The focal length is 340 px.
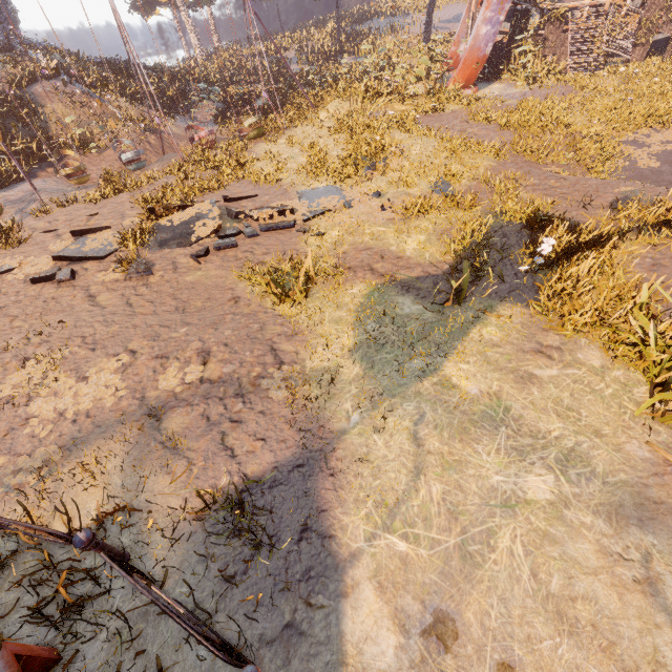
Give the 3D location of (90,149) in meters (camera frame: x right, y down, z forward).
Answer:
(-13.47, -10.24, 18.45)

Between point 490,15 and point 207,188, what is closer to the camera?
point 207,188

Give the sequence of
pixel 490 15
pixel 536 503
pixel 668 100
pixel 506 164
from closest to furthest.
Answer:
pixel 536 503, pixel 506 164, pixel 668 100, pixel 490 15

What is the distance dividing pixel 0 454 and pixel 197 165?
13.4 metres

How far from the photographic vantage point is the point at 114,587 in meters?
3.45

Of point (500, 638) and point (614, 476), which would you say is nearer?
point (500, 638)

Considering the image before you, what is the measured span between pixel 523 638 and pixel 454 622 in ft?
1.90

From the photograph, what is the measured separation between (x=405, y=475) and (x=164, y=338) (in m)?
4.88

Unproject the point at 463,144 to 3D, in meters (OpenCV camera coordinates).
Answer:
(4.33, -6.51, 11.41)

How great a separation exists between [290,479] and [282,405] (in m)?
1.15

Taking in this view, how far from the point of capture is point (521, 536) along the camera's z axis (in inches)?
137

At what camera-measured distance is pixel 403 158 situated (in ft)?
39.4

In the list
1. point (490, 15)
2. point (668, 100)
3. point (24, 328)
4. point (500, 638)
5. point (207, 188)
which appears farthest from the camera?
point (490, 15)

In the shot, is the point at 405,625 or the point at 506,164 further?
the point at 506,164

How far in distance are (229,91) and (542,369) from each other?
33.5 m

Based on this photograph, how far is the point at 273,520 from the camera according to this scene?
3781 mm

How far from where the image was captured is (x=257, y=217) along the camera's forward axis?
1027 centimetres

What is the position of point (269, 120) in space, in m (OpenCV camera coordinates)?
(-4.10, -13.26, 20.64)

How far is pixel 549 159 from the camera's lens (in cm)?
1174

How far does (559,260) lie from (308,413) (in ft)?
18.5

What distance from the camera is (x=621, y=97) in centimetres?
1538

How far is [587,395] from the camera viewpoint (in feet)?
14.9

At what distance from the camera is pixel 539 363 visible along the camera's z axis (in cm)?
502
